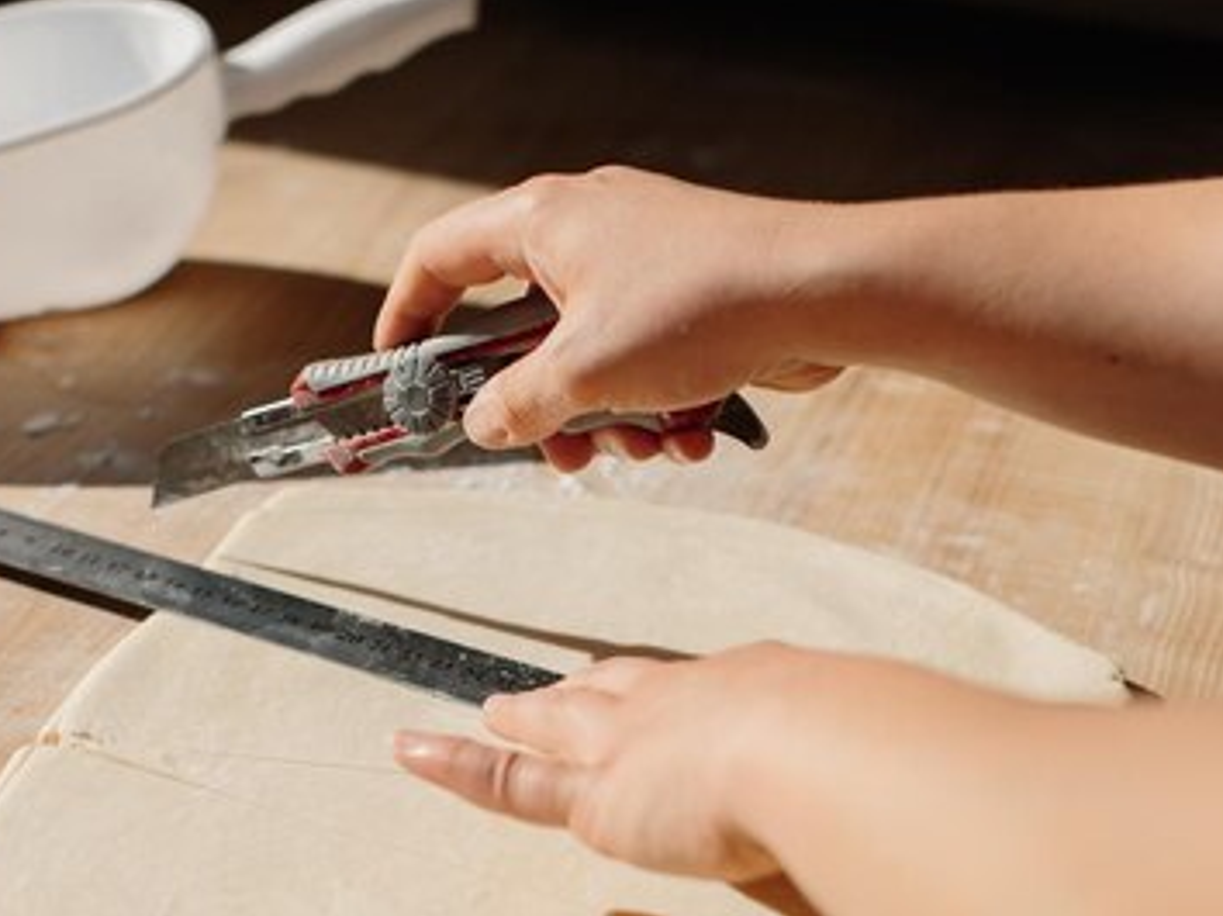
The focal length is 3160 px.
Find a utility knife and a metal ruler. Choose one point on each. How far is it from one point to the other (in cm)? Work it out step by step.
Utility knife: at (395, 406), depth: about 86.0 cm
Metal ruler: at (126, 572), depth: about 90.0 cm
Offset across the image: about 9.0 cm
Depth offset = 90.0 - 86.0 = 4.0 cm
Total distance = sqrt(offset across the image^2 + depth offset^2) = sqrt(9.0^2 + 4.0^2) = 9.8 cm
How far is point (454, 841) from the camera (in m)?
0.81
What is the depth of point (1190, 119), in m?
1.16
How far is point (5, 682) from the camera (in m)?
0.88
